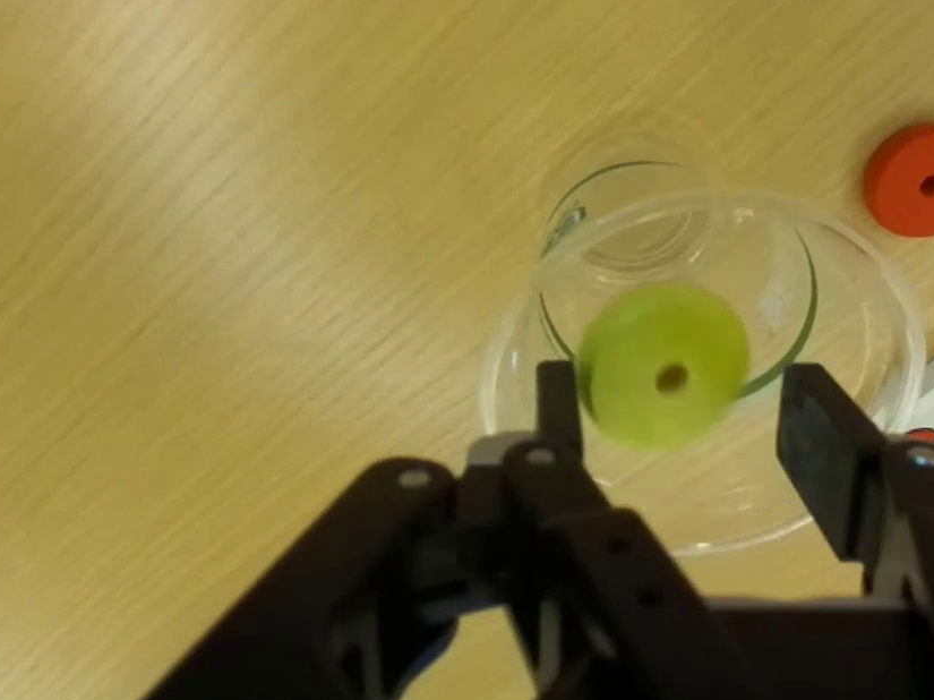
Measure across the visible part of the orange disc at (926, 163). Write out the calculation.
Actual size ≈ 3.7 cm
Edge pixels: (926, 124), (926, 236)
Apparent size = 236 - 124 = 112 px
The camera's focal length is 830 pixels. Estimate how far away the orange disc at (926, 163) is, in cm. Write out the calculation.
Distance from the camera = focal length × actual size / apparent size = 830 × 3.7 / 112 = 27.4 cm
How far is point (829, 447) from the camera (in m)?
0.147
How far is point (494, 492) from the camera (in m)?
0.123
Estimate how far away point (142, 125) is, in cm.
25.6
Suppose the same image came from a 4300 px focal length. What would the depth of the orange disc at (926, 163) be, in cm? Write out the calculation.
Distance from the camera = focal length × actual size / apparent size = 4300 × 3.7 / 112 = 142.1 cm
